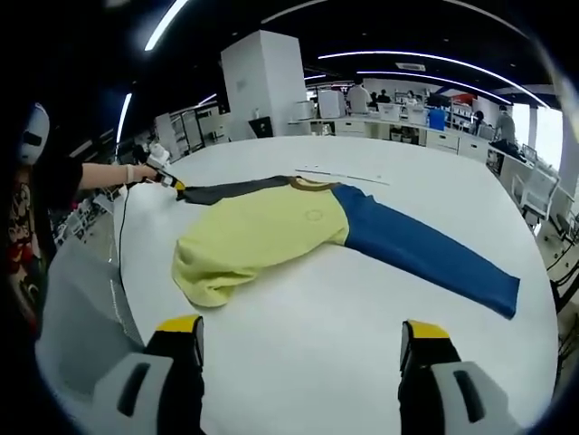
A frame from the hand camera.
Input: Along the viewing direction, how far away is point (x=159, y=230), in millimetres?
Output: The camera is 416 mm from point (x=159, y=230).
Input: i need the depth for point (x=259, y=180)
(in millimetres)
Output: It's roughly 539 mm from the lens.
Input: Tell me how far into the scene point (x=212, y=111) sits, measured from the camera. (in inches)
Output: About 173.9 in from the camera.
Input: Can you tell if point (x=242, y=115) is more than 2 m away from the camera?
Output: Yes
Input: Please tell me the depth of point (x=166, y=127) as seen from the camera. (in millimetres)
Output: Its depth is about 4205 mm.
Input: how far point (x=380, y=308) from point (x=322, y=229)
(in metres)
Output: That's roughly 0.156 m.
